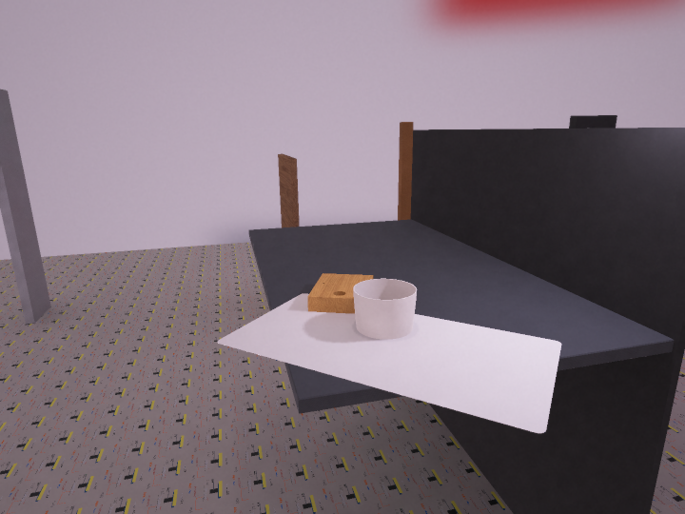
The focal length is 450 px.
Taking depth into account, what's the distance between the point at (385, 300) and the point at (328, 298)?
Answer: 8 inches.
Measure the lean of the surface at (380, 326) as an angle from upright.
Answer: 5 deg.
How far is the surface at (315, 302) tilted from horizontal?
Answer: 89 deg.
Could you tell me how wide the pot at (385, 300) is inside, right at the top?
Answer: 5 inches.
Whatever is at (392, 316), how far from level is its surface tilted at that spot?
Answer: 86 deg.
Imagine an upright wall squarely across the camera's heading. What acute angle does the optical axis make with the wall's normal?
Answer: 16 deg.
